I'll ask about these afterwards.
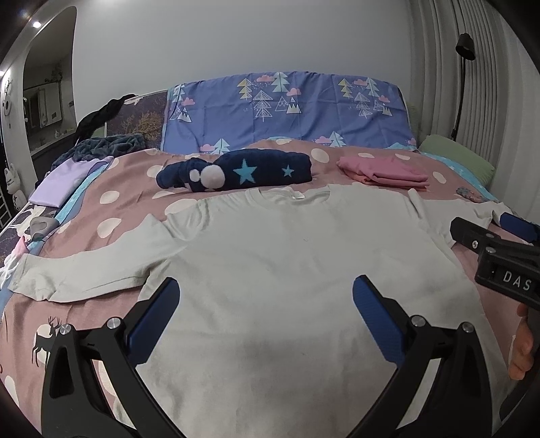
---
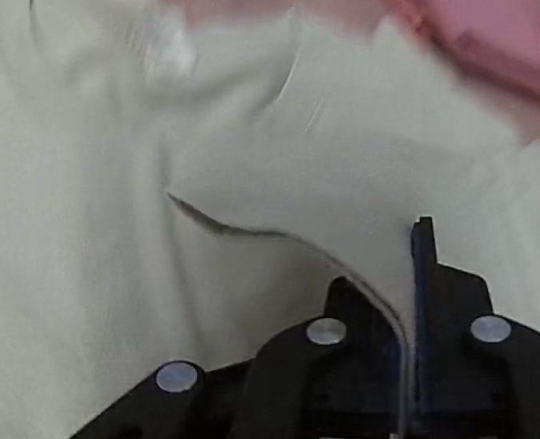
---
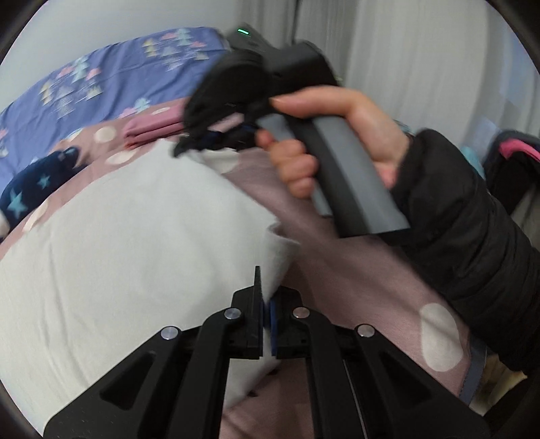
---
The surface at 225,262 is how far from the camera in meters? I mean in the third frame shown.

0.154 meters.

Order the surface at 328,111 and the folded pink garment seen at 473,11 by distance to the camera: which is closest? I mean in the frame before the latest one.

The nearer one is the surface at 328,111.

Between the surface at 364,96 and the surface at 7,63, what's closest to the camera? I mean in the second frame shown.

The surface at 7,63, by the look of it.

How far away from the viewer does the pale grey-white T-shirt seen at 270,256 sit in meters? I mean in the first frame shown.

0.269 meters from the camera.

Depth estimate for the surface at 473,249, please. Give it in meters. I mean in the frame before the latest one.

It's 0.243 meters away.

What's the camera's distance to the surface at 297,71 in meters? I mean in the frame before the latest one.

Depth: 0.240 meters.

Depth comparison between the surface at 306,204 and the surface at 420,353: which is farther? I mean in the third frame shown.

The surface at 306,204.

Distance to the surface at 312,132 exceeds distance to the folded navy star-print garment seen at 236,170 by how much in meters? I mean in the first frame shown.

It's 0.548 meters farther away.

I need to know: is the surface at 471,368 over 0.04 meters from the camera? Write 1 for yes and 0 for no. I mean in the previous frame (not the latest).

1

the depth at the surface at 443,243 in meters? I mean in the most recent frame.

About 0.096 meters.

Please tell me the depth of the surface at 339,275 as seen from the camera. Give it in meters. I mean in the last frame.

About 0.155 meters.

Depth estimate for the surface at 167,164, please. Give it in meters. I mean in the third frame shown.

The depth is 0.235 meters.

